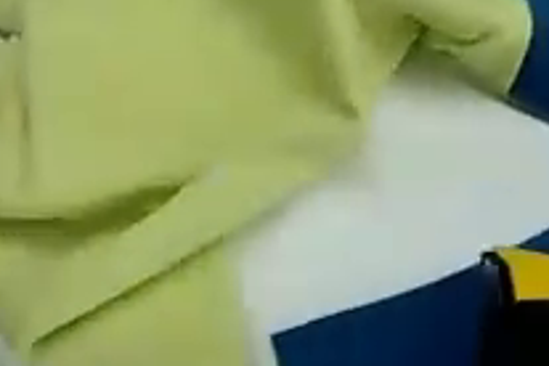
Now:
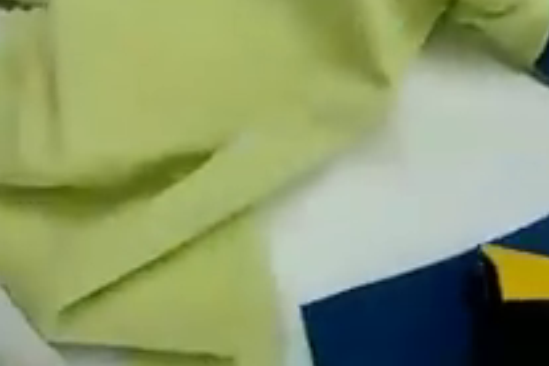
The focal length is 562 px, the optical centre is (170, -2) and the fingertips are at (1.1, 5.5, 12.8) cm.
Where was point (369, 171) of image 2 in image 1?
[342, 200]
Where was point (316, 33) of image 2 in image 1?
[287, 62]
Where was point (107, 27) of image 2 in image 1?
[82, 55]
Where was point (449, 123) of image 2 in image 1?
[422, 151]
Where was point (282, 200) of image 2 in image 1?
[254, 231]
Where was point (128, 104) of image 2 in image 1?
[103, 134]
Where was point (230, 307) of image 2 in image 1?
[202, 337]
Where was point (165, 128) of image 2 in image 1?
[139, 159]
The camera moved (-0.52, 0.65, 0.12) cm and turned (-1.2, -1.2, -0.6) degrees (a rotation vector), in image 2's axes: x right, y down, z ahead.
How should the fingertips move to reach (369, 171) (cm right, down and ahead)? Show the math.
Match in image 1: (342, 200)
Lens distortion: too large to triangulate
Depth ~ 14.6 cm
Right of the camera ~ 5.6 cm
Down from the camera ~ 4.9 cm
Offset = (right, down, depth) - fingertips = (5.6, 4.9, 14.6) - (1.1, 5.5, 12.8) = (4.5, -0.6, 1.8) cm
If I closed now, would that point be between the fingertips? no
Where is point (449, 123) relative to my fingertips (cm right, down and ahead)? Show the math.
Match in image 1: (422, 151)
Lens distortion: too large to triangulate
Depth ~ 14.8 cm
Right of the camera ~ 8.2 cm
Down from the camera ~ 3.7 cm
Offset = (right, down, depth) - fingertips = (8.2, 3.7, 14.8) - (1.1, 5.5, 12.8) = (7.1, -1.8, 2.0) cm
If I closed now, would that point be between the fingertips? no
